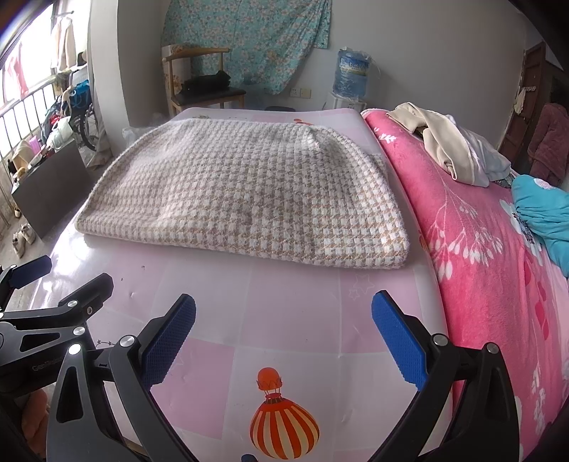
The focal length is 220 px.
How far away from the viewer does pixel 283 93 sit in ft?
4.788

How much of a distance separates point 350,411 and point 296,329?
97mm

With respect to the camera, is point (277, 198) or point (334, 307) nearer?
point (334, 307)

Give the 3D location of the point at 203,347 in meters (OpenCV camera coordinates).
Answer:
(-0.073, 0.103, 0.173)

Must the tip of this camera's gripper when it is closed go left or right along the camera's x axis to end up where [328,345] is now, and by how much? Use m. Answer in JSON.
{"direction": "right", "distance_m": 0.041}

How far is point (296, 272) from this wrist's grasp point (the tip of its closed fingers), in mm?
106

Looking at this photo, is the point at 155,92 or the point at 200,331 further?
the point at 155,92

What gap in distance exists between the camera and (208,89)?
100.1 centimetres

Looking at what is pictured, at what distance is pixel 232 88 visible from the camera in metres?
1.065

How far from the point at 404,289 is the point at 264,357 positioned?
0.535ft

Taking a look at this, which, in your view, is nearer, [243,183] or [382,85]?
[243,183]

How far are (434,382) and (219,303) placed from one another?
0.196 m

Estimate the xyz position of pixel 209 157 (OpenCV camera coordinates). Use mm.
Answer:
(-97, -104, 268)

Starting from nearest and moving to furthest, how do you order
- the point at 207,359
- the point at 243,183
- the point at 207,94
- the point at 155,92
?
the point at 207,359 → the point at 243,183 → the point at 207,94 → the point at 155,92

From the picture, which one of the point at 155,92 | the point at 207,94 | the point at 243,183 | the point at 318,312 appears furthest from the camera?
the point at 155,92

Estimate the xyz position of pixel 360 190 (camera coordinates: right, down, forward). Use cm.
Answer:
(10.5, -6.1, 27.9)

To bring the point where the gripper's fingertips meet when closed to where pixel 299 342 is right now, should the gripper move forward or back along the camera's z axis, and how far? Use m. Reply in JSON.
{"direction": "forward", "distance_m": 0.056}

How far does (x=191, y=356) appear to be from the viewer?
166 mm

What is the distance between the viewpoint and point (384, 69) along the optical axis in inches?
47.43

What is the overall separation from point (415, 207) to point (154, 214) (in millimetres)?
389

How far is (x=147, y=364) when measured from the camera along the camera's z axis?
58mm

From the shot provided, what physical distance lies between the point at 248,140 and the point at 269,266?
0.190 m

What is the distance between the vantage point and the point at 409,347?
68mm

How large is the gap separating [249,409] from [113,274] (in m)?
0.216

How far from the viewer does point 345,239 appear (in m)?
0.235

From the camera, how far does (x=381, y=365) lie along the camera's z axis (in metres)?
0.168

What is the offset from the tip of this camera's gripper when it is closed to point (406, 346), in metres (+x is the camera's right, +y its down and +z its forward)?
(0.049, 0.009, -0.059)
